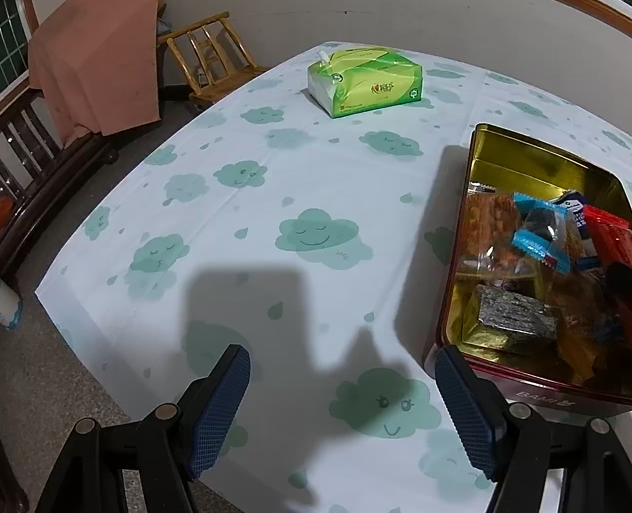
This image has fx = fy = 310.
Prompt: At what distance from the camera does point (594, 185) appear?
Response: 21.6 centimeters

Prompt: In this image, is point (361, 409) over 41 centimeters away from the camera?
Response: no

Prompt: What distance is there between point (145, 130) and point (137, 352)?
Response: 216.2 centimeters

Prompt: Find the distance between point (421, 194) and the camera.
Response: 26.4 centimeters

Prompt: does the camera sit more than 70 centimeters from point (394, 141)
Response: no

